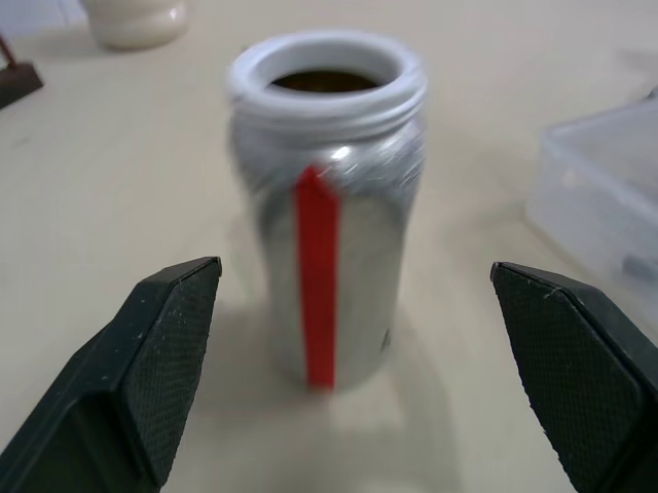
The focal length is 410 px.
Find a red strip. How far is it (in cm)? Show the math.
Pixel: (317, 277)
Endpoints: (299, 278), (336, 278)
Size in the image = 336 - 299 = 37 px
True size ≈ 1.1 cm
Distance from the camera = focal length · true size / size in the image = 410 · 1.1 / 37 = 12.2 cm
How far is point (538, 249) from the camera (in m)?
0.20
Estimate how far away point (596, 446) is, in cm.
6.5
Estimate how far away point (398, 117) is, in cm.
9.5
